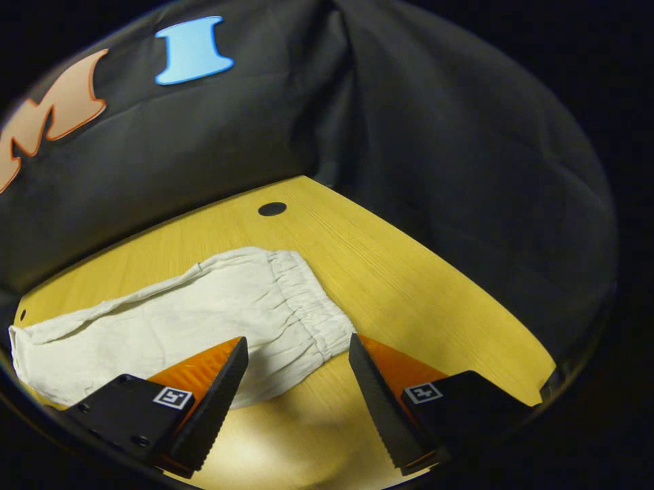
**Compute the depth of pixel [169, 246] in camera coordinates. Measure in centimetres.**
33 centimetres

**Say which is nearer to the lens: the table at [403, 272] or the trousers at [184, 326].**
The trousers

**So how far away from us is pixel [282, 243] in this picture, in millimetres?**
322 millimetres

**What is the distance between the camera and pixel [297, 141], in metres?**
0.51 metres

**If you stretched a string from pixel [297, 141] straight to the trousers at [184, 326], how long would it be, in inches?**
21 inches

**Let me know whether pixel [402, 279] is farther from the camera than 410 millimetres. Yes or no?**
No

